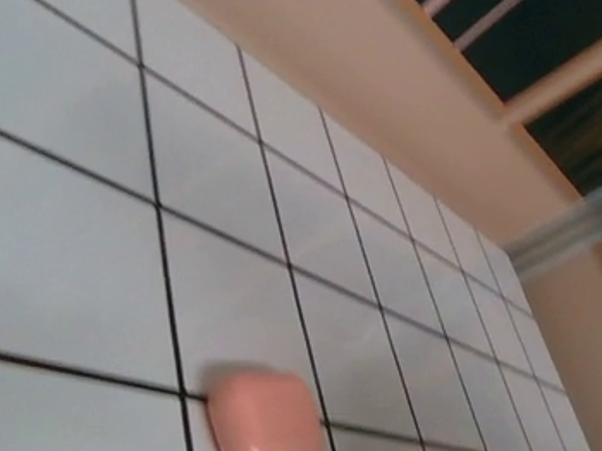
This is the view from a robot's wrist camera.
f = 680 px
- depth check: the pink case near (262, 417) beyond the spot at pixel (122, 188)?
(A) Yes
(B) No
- (B) No
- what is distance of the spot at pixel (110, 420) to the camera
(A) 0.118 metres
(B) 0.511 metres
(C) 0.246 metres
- (C) 0.246 metres
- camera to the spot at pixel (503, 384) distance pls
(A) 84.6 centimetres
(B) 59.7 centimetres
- (B) 59.7 centimetres
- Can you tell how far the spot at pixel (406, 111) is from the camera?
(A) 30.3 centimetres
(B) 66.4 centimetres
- (B) 66.4 centimetres
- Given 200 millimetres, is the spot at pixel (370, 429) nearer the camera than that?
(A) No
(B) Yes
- (A) No
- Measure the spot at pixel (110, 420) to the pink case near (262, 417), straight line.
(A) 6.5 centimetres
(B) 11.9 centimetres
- (A) 6.5 centimetres
